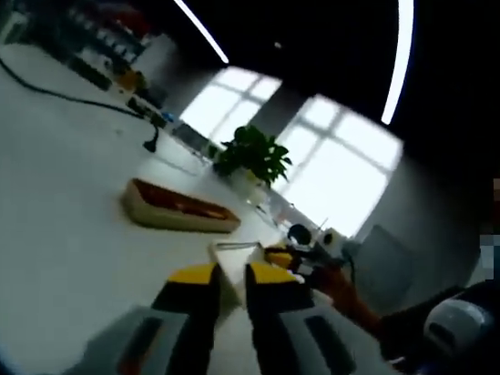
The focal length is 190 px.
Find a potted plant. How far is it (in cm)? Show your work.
Location: (253, 161)
Edges: (234, 136), (270, 186)
Span in pixels = √((270 - 234)² + (186 - 136)²) = 62 px
Physical span ≈ 35.8 cm
Depth = focal length · physical span / span in pixels = 190 · 35.8 / 62 = 109.7 cm
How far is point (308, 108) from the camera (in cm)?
280.4
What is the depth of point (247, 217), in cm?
61.2
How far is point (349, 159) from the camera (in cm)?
231.9
